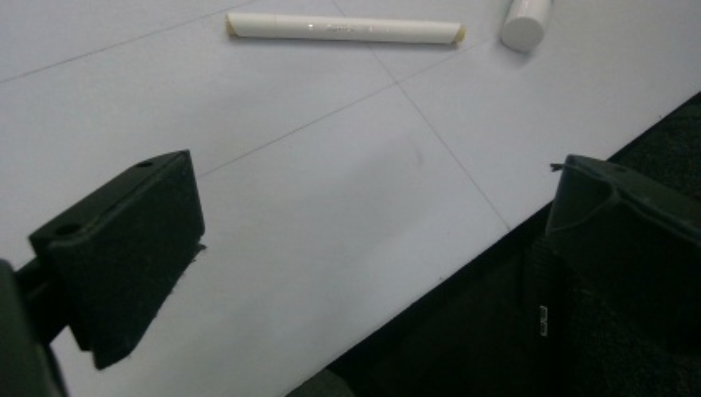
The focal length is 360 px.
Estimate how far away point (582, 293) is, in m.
0.226
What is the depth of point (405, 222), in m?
0.185
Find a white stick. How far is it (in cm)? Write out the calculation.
Pixel: (247, 25)
Edges: (227, 24), (464, 33)
Span in pixels = sqrt((464 - 227)^2 + (33 - 24)^2) = 237 px
True span: about 14.6 cm
Depth = focal length * true span / span in pixels = 360 * 14.6 / 237 = 22.2 cm
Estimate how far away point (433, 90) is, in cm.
21.9
